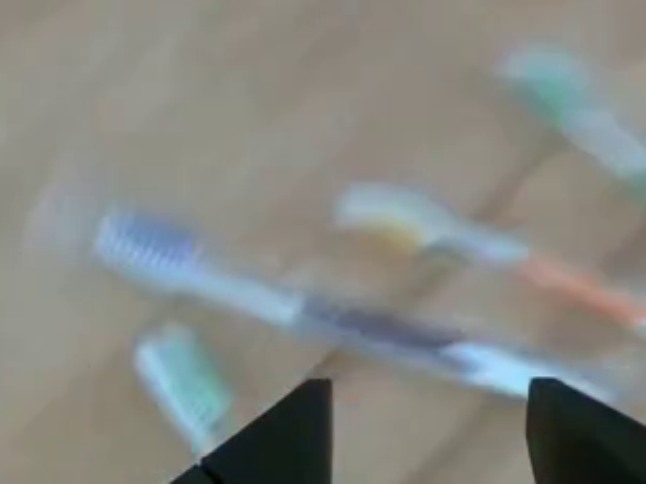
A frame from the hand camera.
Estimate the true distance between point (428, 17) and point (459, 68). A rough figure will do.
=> About 0.02 meters.
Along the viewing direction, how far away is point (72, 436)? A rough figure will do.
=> About 0.21 meters.
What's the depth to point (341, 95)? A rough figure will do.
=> About 0.24 meters.
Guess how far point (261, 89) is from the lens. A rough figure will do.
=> About 0.23 meters.
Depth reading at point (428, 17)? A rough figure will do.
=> About 0.25 meters.
